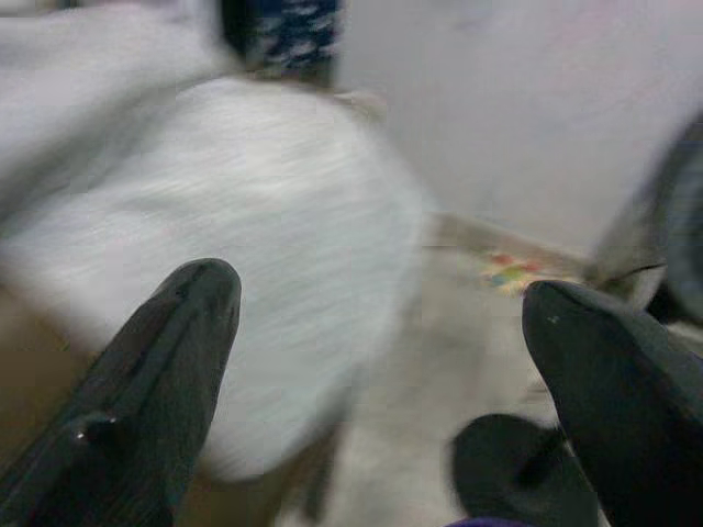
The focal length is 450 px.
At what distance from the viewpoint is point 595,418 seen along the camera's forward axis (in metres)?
0.076

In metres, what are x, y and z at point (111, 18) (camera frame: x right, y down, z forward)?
(-0.110, -0.112, 0.204)

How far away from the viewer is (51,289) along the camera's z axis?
0.137m

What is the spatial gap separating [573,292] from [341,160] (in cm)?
16.6

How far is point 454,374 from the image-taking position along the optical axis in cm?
99.2

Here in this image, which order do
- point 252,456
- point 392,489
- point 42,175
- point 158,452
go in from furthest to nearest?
1. point 392,489
2. point 252,456
3. point 42,175
4. point 158,452

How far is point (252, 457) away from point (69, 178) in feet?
0.405

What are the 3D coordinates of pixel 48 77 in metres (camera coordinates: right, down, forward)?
(-0.100, -0.061, 0.147)

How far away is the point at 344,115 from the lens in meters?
0.261

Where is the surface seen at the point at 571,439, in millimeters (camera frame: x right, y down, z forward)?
(41, 33, 84)

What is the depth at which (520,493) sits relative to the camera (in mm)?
812

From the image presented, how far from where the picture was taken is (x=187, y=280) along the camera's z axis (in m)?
0.084

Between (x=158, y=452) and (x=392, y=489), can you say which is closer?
(x=158, y=452)

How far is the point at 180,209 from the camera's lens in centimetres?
16.6

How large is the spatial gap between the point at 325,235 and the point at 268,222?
0.034 meters

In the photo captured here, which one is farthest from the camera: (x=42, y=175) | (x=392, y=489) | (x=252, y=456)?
(x=392, y=489)

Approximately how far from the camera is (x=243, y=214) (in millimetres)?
182

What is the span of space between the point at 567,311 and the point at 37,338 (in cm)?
14.6

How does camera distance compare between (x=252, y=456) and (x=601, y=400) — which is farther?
(x=252, y=456)

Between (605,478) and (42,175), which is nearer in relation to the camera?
(605,478)

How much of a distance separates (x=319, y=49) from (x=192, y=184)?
1005 millimetres

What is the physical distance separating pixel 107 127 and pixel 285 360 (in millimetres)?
115

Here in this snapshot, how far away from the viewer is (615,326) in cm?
7.1
